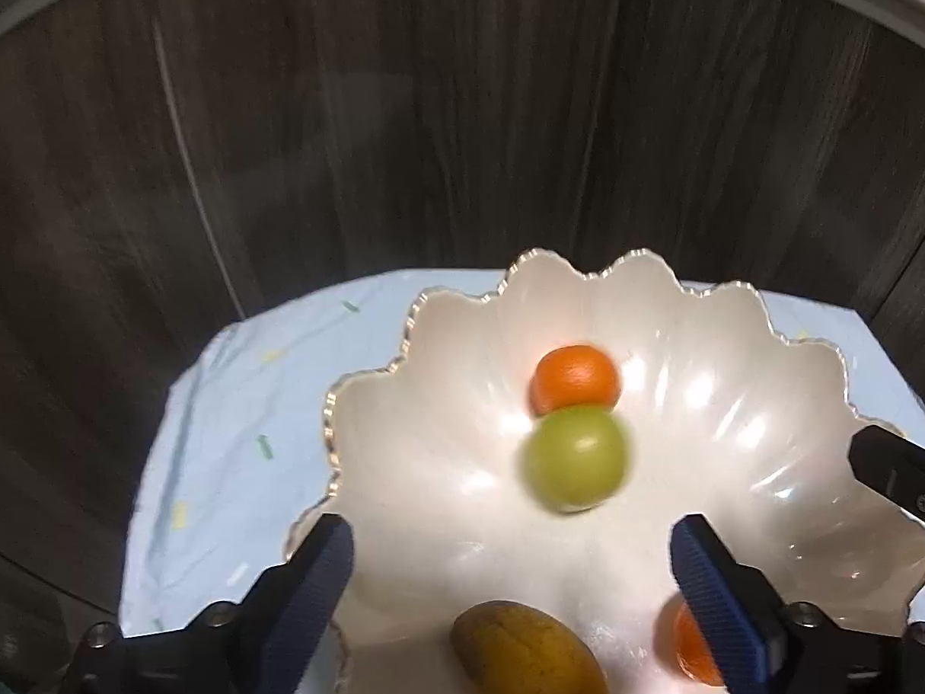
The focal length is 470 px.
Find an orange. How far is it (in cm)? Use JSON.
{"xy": [578, 373], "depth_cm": 22.1}
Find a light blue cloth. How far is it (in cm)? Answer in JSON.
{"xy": [235, 466], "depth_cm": 21.7}
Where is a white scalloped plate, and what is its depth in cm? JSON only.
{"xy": [738, 417], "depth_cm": 24.8}
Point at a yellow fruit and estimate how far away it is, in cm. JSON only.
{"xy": [540, 682], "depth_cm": 13.8}
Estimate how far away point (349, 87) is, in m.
0.282
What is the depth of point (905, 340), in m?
0.334
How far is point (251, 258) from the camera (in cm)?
32.6
